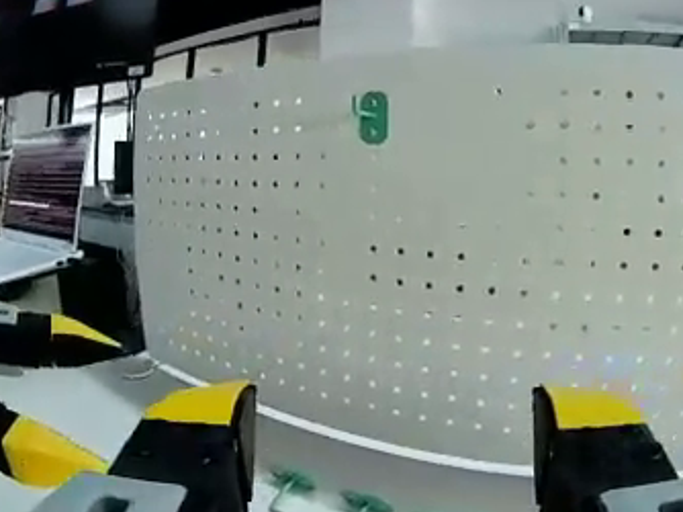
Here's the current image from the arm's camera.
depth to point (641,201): 10.2 inches
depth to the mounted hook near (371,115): 13.6 inches
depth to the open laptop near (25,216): 28.8 inches
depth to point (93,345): 8.8 inches
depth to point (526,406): 13.0 inches
